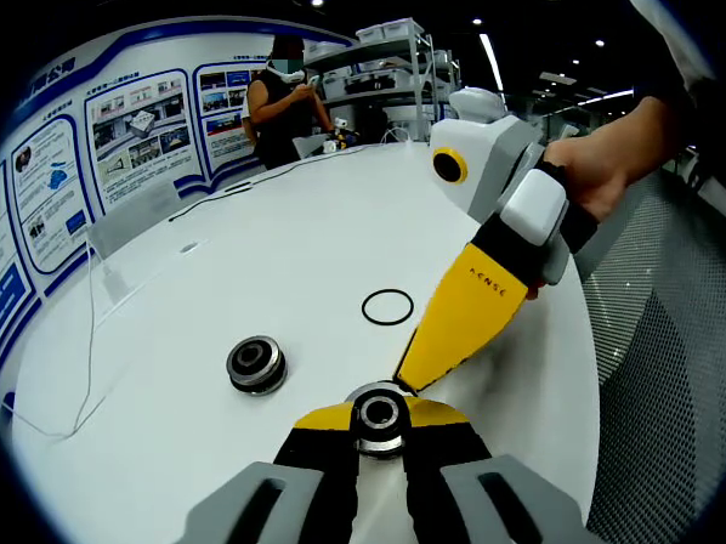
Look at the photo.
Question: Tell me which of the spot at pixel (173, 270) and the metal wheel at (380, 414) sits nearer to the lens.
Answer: The metal wheel at (380, 414).

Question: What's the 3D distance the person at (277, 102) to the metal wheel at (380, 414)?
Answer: 157.9 centimetres.

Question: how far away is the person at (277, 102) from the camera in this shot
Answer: 118.6 centimetres.

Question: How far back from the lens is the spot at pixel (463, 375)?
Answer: 14.4 centimetres.

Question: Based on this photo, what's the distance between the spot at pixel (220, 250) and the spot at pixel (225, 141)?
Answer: 214.1 centimetres.

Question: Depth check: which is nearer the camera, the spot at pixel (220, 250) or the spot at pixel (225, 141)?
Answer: The spot at pixel (220, 250).

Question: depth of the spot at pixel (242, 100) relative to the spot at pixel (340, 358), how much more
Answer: 166.5 centimetres.

